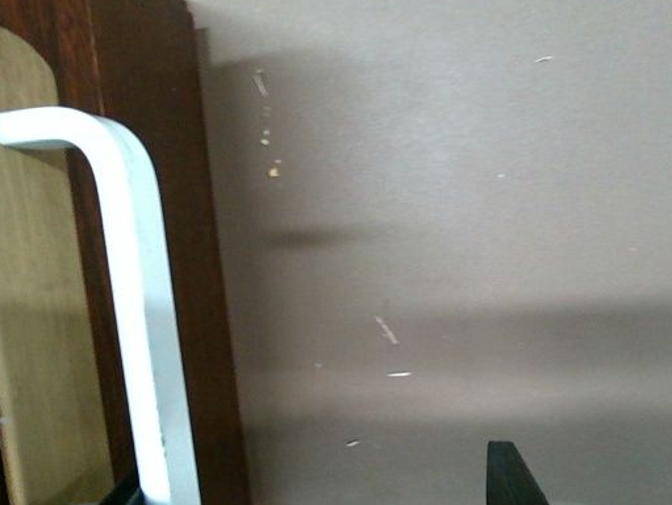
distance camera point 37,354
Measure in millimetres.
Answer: 137
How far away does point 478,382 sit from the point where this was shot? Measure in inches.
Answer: 9.9
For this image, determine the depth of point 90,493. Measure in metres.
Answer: 0.145
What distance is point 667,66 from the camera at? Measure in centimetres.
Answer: 21.4
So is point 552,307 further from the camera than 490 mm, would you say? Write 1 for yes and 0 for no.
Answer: 0
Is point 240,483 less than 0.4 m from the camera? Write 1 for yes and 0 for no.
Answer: 1
